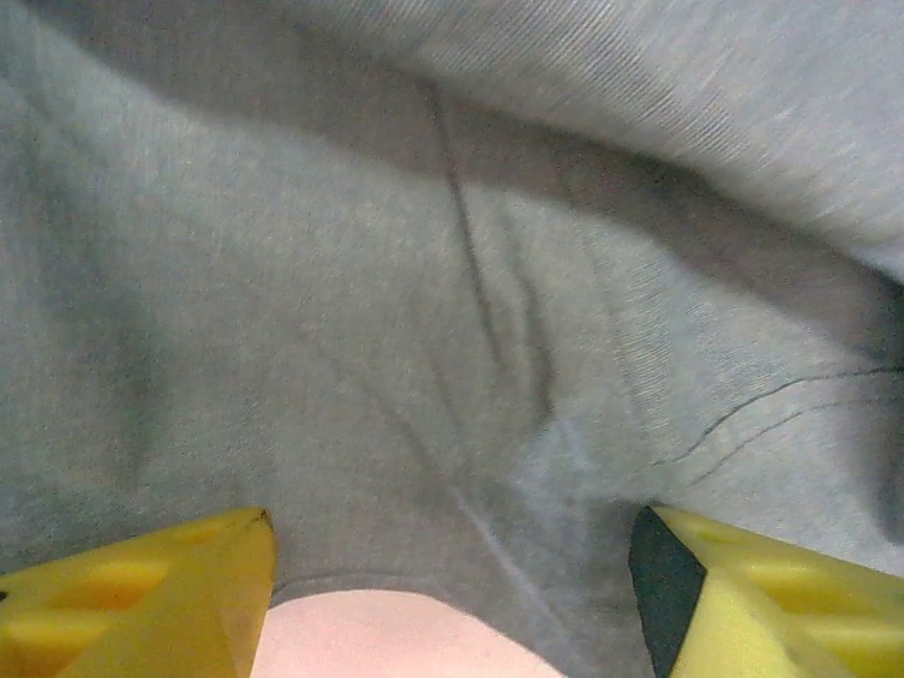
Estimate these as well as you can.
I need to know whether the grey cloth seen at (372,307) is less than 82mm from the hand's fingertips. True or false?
True.
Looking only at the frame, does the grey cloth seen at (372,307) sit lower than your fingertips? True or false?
False.
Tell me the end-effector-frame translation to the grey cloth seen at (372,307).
Left: 15mm; up: 34mm; forward: 20mm.
